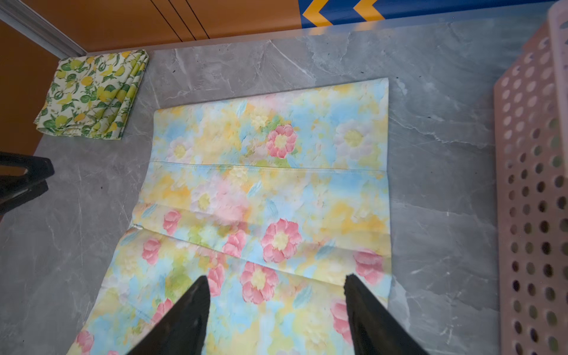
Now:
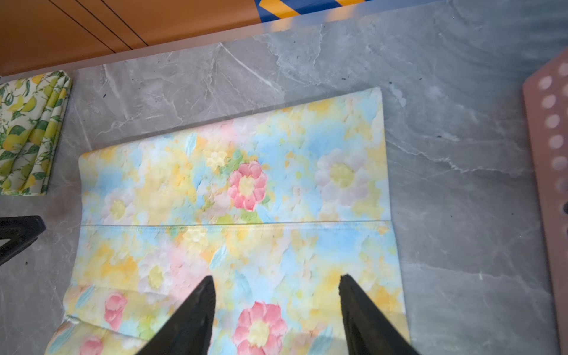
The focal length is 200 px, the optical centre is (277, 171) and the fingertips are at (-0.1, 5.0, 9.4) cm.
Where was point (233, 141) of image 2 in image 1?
[274, 108]
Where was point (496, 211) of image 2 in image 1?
[464, 170]
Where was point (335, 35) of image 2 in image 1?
[359, 41]
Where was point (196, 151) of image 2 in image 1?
[244, 114]
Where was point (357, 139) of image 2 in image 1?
[367, 113]
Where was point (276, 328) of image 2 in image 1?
[293, 238]
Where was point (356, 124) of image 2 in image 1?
[367, 102]
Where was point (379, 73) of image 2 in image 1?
[389, 71]
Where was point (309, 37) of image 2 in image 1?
[339, 41]
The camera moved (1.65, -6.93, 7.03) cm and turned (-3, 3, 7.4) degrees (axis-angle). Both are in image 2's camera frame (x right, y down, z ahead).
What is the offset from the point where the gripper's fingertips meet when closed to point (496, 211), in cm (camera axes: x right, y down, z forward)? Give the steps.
Match in image 1: (464, 170)
Lens distortion: small
With the camera's turn undone = (464, 170) rotated by (3, -3, -7.4) degrees = (444, 137)
Disparity in y = 137 - 211 = -74 px
Pixels from centre = 137 - 171 = -34 px
Depth = (focal length · move down - pixels from centre · move ahead) / disparity = (200 · (-6.93) - (-34) · 7.03) / (-74) = (-1386 - (-239.02)) / (-74) = -1146.98 / (-74) = 15.5 cm
Right of the camera ≈ 17.1 cm
Down from the camera ≈ 2.9 cm
Offset = (right, down, depth) - fingertips = (17.1, 2.9, 15.5) - (-0.1, 5.0, 9.4) = (17.2, -2.1, 6.1) cm
Would closing now pinch that exact spot? no
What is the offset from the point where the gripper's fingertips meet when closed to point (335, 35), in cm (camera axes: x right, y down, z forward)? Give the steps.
Match in image 1: (359, 41)
Lens distortion: small, but non-square pixels can throw off triangulation
Depth ≈ 22.9 cm
Right of the camera ≈ 6.7 cm
Down from the camera ≈ -14.7 cm
Offset = (right, down, depth) - fingertips = (6.7, -14.7, 22.9) - (-0.1, 5.0, 9.4) = (6.8, -19.7, 13.5) cm
Would closing now pinch that exact spot? no
